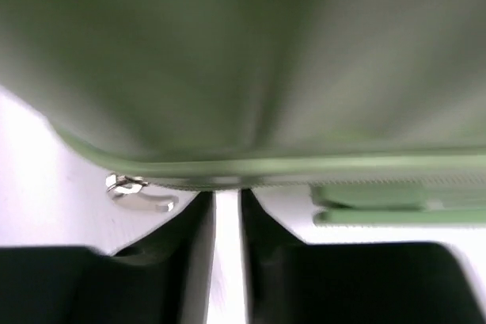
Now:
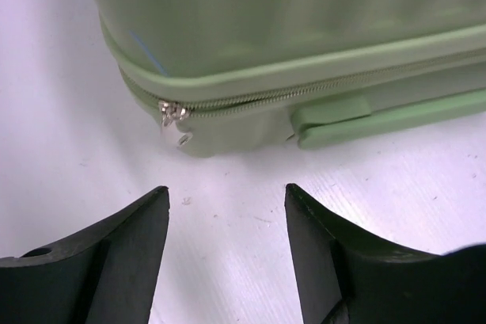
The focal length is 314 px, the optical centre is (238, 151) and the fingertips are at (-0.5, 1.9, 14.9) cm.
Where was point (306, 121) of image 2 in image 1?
[328, 199]
